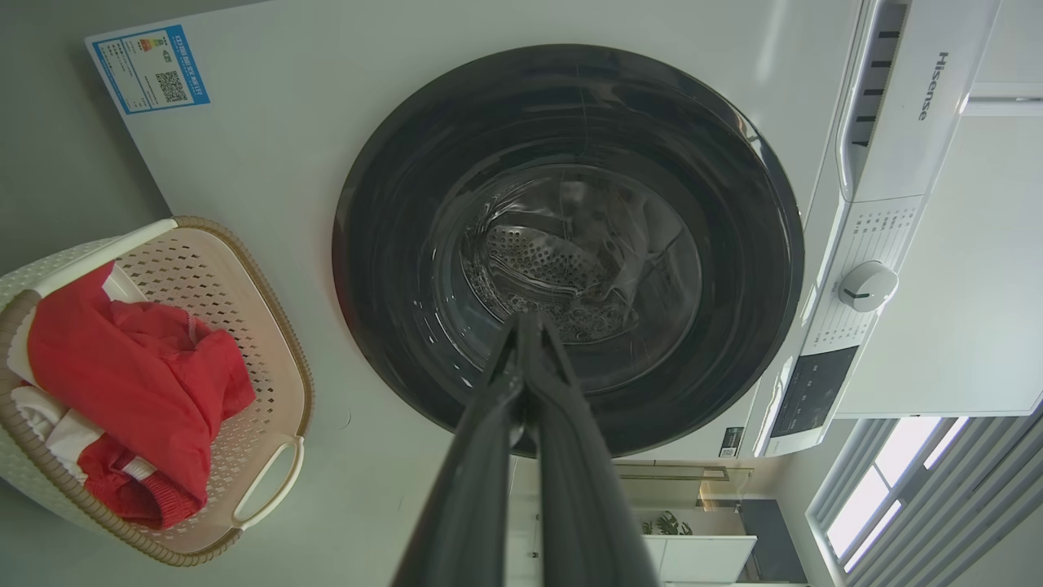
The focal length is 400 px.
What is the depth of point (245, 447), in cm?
46.4
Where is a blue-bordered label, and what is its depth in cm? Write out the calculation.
Location: (147, 58)
Opposite edges: (142, 32), (159, 109)
Size in pixels = sqrt((159 - 142)**2 + (109 - 32)**2) = 79 px
Physical size ~ 7.0 cm
Depth = focal length * physical size / size in pixels = 400 * 7.0 / 79 = 35.4 cm
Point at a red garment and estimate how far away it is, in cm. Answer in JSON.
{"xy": [132, 361], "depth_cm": 34.6}
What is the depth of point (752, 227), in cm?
36.2
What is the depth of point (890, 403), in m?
0.581
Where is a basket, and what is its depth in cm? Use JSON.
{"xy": [193, 271], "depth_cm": 40.5}
